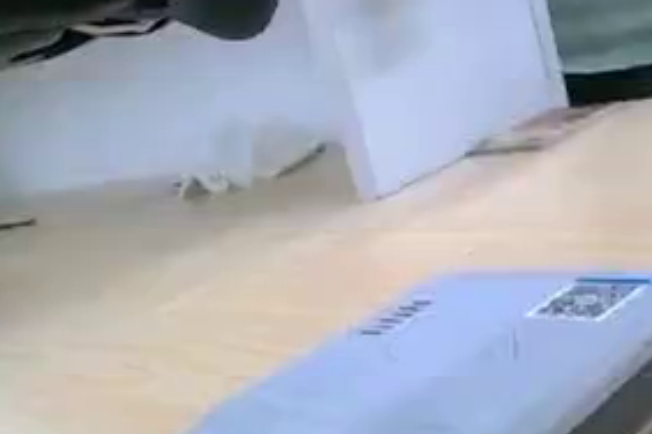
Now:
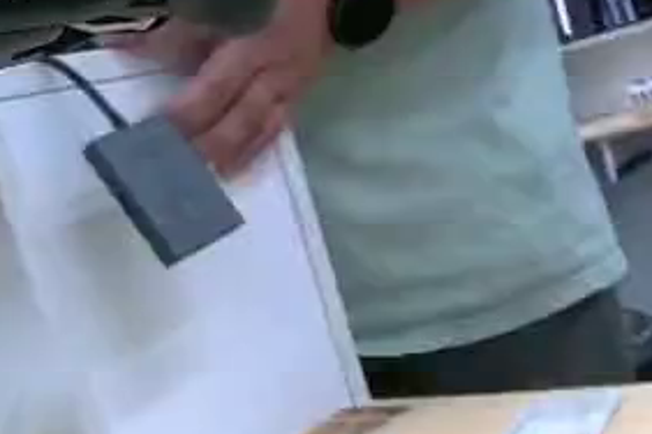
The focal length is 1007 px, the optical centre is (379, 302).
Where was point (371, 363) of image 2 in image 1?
[573, 79]
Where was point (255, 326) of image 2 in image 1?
[475, 17]
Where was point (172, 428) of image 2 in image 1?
[404, 97]
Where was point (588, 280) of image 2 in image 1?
out of view
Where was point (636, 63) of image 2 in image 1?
out of view
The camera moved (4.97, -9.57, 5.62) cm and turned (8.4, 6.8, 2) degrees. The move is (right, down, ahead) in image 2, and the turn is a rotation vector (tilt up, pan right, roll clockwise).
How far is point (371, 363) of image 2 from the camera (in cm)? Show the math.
In image 1: (573, 79)
Lens distortion: small
Without the rotation = (573, 79) rotated by (-8.4, -6.8, -2) degrees = (443, 228)
Parallax in y = 228 - 363 = -135 px
Pixels from centre = 228 - 302 = -74 px
Depth = (focal length × move down - pixels from centre × move ahead) / parallax = (1007 × (-9.57) - (-74) × 5.62) / (-135) = (-9636.99 - (-415.88)) / (-135) = -9221.11 / (-135) = 68.3 cm
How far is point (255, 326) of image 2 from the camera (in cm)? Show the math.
In image 1: (475, 17)
Lens distortion: small
Without the rotation = (475, 17) rotated by (-8.4, -6.8, -2) degrees = (347, 171)
Parallax in y = 171 - 326 = -155 px
Pixels from centre = 171 - 302 = -131 px
Depth = (focal length × move down - pixels from centre × move ahead) / parallax = (1007 × (-9.57) - (-131) × 5.62) / (-155) = (-9636.99 - (-736.22)) / (-155) = -8900.77 / (-155) = 57.4 cm
